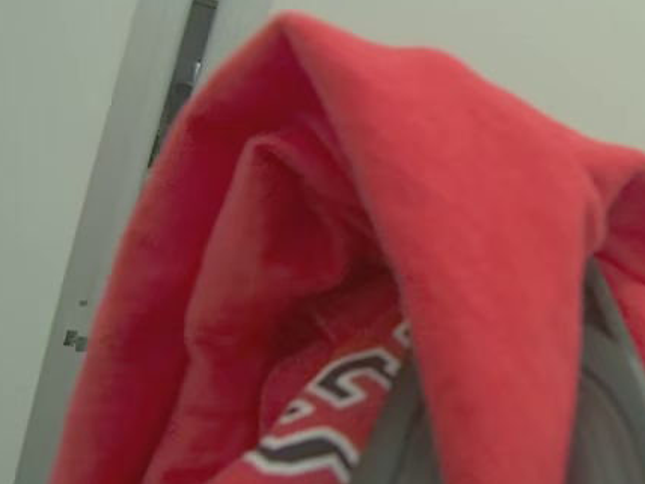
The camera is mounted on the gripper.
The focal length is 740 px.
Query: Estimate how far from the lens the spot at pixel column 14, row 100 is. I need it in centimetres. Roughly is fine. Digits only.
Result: 56
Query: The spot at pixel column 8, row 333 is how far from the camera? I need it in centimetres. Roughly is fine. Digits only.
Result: 61
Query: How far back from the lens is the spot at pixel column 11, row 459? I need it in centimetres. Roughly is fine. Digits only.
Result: 63
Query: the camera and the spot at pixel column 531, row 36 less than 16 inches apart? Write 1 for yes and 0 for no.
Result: 0
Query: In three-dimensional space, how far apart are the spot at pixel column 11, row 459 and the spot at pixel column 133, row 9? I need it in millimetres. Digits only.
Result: 348
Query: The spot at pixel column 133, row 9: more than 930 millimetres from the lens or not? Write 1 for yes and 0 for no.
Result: 0
